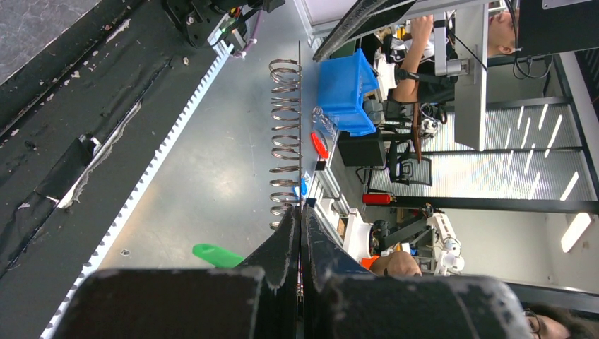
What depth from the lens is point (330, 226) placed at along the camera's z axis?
0.84 m

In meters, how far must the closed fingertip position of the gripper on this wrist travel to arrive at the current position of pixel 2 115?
0.26

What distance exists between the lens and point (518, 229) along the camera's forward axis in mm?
3580

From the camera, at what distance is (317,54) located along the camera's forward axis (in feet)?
0.65

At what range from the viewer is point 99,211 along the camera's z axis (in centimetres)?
30.1

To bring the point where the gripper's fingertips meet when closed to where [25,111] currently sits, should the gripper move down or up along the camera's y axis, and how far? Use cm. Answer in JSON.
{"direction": "up", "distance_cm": 6.8}

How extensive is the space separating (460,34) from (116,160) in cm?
89.2

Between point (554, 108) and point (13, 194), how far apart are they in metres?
5.02

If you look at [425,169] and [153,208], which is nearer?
[153,208]

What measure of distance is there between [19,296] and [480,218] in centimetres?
427.4

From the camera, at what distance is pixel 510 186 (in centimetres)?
370.1

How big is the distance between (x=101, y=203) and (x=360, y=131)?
738 millimetres

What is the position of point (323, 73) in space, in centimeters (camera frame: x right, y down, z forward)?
(5.2, -25.6, 81.0)

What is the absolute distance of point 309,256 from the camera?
0.08m

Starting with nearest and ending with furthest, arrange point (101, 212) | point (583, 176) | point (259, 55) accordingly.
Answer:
point (101, 212)
point (259, 55)
point (583, 176)

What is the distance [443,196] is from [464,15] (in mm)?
3423

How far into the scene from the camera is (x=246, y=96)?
0.53 m

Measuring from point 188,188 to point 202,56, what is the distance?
18.7 cm

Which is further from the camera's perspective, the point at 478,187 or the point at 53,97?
the point at 478,187

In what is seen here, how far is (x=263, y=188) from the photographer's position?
57.7 cm

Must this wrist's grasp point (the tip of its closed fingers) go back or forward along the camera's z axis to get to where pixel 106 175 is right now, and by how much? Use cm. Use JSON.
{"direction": "forward", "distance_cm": 15.9}

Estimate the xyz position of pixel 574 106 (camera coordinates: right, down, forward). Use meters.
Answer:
(3.322, -0.786, 3.708)

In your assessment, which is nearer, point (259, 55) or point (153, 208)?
point (153, 208)

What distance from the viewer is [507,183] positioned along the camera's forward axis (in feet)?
12.20

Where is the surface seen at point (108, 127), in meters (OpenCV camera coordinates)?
(-0.203, -0.044, 0.313)

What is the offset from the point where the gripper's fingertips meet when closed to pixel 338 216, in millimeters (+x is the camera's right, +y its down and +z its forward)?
(106, 122, 776)

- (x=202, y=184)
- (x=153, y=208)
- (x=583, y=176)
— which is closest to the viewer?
(x=153, y=208)
